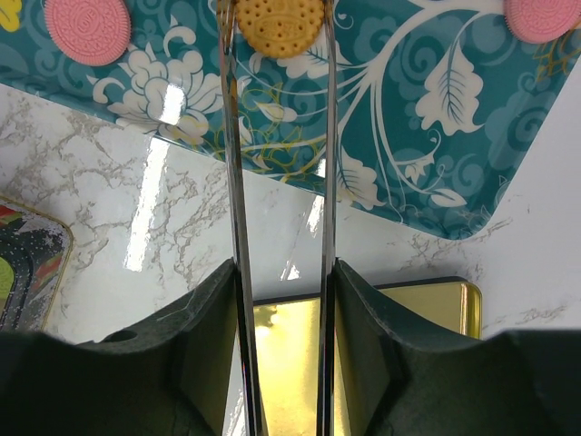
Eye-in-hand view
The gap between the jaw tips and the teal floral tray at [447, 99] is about 15.5 cm.
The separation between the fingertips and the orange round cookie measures 13.4 cm.
